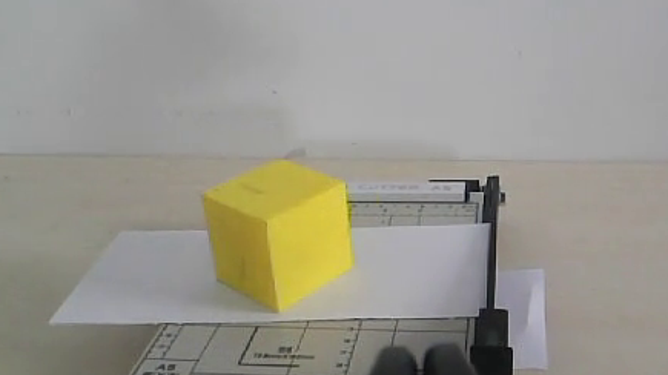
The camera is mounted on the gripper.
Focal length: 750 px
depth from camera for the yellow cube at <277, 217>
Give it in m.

0.412 m.

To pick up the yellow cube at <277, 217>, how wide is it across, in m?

0.082 m.

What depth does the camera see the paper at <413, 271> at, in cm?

46.8 cm.

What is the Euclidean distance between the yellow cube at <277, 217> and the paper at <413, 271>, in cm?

9.9 cm.

